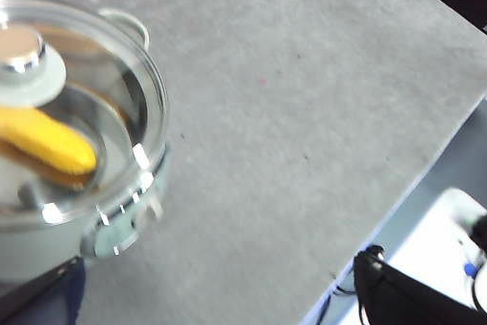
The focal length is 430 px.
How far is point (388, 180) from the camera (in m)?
0.59
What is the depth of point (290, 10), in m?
0.73
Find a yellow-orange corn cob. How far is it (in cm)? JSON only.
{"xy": [31, 134], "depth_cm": 40.7}
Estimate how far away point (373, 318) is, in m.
0.12
